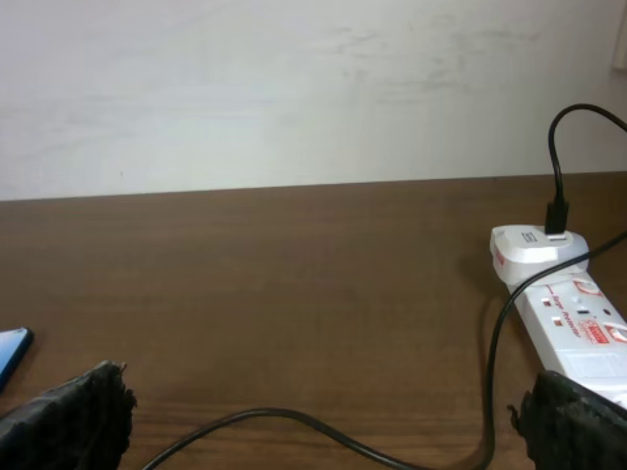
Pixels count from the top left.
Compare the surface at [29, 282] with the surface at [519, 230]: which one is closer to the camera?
The surface at [519, 230] is closer to the camera.
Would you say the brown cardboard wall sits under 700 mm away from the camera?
I don't see the brown cardboard wall anywhere in the frame.
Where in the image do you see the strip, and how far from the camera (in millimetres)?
[587, 325], 297 mm
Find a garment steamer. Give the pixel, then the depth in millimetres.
I can't see the garment steamer here.
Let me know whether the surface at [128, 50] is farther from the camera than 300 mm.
Yep.
